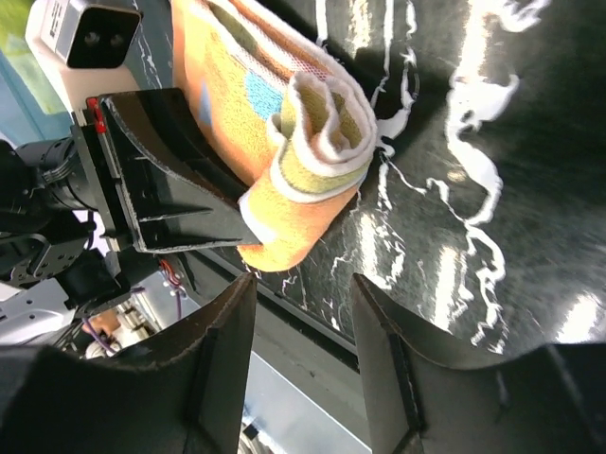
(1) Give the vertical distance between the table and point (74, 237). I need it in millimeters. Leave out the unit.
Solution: 110
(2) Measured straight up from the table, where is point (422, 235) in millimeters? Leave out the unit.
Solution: 0
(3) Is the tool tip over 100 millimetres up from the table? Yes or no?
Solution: No
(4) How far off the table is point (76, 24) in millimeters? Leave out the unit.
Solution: 64
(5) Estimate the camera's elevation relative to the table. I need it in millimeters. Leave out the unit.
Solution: 141
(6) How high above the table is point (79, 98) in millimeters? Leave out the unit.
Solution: 76
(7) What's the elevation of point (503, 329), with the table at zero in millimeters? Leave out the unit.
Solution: 0
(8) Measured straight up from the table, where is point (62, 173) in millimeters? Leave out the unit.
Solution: 100
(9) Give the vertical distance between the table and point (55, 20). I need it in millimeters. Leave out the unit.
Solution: 69
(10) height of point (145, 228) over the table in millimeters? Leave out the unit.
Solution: 83
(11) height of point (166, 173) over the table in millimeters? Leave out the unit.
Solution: 60
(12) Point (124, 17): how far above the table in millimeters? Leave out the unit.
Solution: 35
